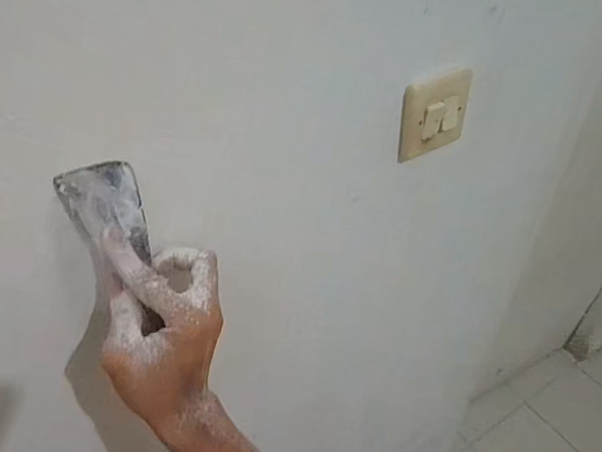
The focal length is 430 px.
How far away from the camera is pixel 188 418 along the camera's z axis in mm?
314

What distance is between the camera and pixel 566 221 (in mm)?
1575

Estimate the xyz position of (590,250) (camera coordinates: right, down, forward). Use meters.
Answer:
(1.028, 0.088, 1.515)

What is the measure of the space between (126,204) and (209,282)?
84mm

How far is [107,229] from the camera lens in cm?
29.3

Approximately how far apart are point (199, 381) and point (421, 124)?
0.31 metres

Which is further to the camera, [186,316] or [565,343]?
[565,343]

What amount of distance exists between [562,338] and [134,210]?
1.87m

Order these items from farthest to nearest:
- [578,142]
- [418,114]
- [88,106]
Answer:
[578,142] > [88,106] > [418,114]

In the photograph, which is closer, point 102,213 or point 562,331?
point 102,213

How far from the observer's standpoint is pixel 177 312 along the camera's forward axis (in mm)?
299

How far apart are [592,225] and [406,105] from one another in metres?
1.41

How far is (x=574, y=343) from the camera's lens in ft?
5.44

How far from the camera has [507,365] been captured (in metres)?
1.71

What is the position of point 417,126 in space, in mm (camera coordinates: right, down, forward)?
(115, -98, 420)

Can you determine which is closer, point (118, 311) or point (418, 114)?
point (118, 311)

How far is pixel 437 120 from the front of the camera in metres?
0.42

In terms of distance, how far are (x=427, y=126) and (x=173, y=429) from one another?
0.35 metres

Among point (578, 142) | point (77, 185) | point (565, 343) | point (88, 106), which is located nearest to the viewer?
point (77, 185)

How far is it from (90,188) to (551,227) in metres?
1.76

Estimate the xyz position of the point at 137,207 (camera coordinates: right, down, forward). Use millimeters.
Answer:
(-117, -14, 305)

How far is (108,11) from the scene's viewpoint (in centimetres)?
54.6

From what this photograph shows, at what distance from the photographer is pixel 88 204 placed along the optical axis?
28.6 cm
